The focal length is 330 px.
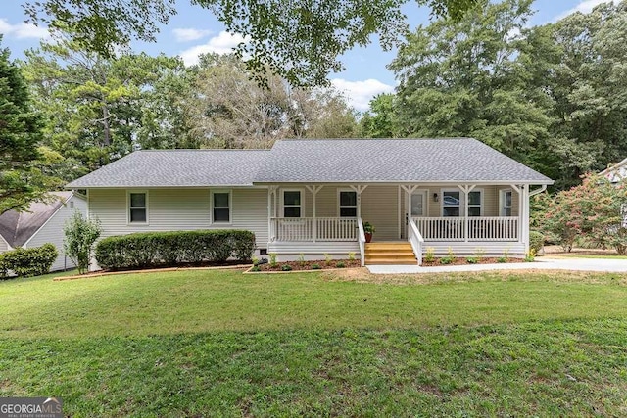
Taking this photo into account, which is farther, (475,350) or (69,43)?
(69,43)

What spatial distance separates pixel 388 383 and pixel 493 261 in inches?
333

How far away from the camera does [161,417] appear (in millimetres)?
2877

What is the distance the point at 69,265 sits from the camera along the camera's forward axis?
57.7 ft

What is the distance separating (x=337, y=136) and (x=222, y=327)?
885 inches

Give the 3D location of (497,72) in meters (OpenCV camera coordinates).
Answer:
(11.81, -8.75, 21.09)

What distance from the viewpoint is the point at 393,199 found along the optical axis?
1296 centimetres

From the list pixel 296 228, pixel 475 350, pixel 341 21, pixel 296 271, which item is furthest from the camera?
pixel 296 228

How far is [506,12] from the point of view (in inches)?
813

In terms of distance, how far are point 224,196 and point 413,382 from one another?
36.8ft

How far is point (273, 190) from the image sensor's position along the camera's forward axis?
1164 centimetres

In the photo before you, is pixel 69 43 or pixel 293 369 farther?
pixel 69 43

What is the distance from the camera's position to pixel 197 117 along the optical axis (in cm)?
2533

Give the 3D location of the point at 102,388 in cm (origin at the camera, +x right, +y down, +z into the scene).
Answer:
(-213, 181, 331)

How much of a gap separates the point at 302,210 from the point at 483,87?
53.9 feet

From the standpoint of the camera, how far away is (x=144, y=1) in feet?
14.2

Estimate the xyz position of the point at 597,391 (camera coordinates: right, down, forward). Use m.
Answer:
(2.75, 1.77, 3.19)

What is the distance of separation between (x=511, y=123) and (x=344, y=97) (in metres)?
12.4

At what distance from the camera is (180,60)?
2852 cm

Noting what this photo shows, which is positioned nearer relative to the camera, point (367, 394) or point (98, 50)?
point (367, 394)

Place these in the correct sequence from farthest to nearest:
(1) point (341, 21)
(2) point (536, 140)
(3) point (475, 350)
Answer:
1. (2) point (536, 140)
2. (1) point (341, 21)
3. (3) point (475, 350)

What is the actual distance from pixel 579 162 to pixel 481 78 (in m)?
7.91

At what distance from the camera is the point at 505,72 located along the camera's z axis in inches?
824
